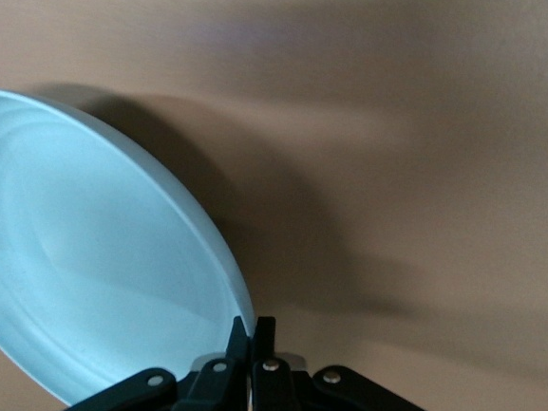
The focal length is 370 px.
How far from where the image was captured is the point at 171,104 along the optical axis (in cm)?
16.2

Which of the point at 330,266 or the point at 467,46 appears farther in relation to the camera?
the point at 330,266

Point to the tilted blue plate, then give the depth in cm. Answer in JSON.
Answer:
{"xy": [97, 274], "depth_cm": 20.3}

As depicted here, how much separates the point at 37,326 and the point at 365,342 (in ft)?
0.64

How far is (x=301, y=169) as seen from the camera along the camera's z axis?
15.3cm

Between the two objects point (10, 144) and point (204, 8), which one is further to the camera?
point (10, 144)

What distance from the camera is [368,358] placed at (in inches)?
7.26

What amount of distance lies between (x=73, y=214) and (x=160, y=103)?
2.97 inches

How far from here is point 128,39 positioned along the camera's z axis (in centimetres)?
15.6

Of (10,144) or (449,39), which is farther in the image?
(10,144)

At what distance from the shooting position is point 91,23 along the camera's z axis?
6.29 inches

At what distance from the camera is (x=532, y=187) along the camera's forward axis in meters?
0.12

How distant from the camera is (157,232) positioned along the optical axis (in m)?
0.17

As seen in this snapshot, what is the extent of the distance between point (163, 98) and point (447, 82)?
0.377 feet

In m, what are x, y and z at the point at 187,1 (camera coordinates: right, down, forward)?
(-0.033, -0.078, 0.140)

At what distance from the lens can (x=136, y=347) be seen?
21.2 centimetres

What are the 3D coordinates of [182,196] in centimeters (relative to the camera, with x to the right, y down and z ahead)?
(-3.5, -0.4, 14.3)

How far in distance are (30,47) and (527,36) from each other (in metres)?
0.21
